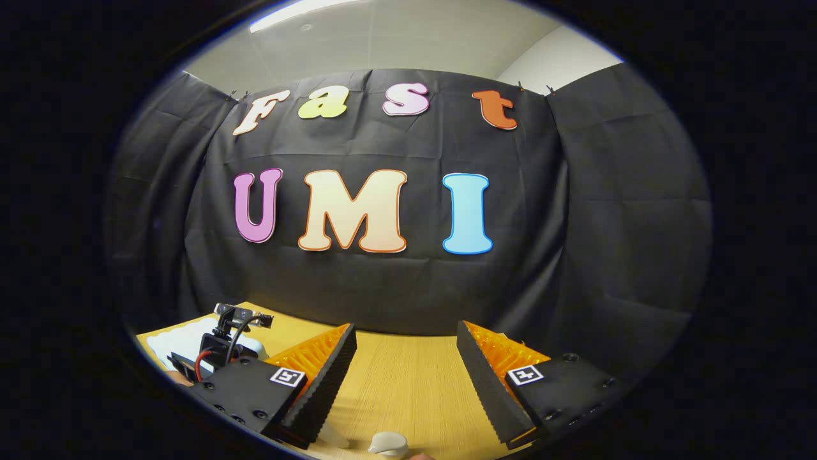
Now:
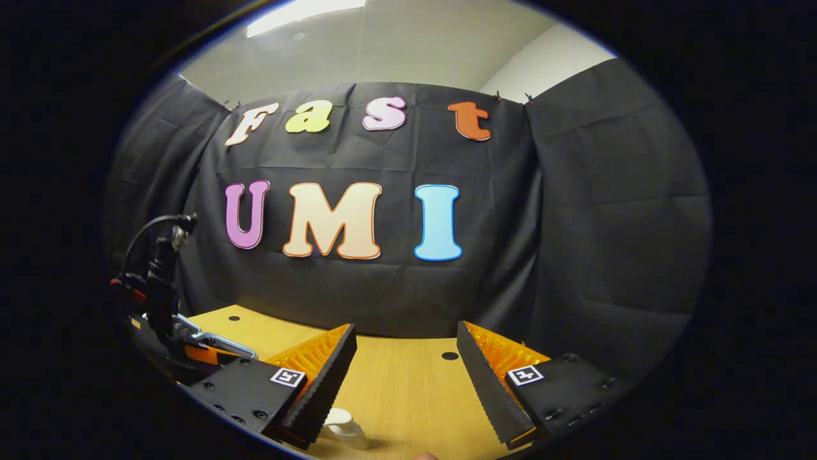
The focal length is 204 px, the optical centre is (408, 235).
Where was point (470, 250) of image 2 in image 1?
[500, 243]
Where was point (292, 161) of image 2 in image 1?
[306, 148]
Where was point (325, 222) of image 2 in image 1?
[345, 212]
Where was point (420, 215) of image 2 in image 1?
[449, 205]
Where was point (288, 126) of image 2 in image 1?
[302, 112]
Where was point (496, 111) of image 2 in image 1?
[520, 101]
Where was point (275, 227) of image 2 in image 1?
[289, 219]
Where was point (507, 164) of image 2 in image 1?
[534, 155]
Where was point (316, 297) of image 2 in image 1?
[335, 294]
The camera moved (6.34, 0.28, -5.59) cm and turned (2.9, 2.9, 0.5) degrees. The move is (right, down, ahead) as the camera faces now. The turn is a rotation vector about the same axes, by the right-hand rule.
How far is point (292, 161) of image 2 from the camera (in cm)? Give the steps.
In image 1: (306, 148)
Lens distortion: too large to triangulate
Estimated depth: about 76.9 cm
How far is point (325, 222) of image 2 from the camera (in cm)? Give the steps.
In image 1: (345, 212)
Lens distortion: small
Corrected for the turn = (345, 212) rotated by (-2.9, -2.9, -0.5) degrees = (334, 223)
Shift in x = 334 - 325 = 9 px, too small to triangulate
Estimated depth: about 75.9 cm
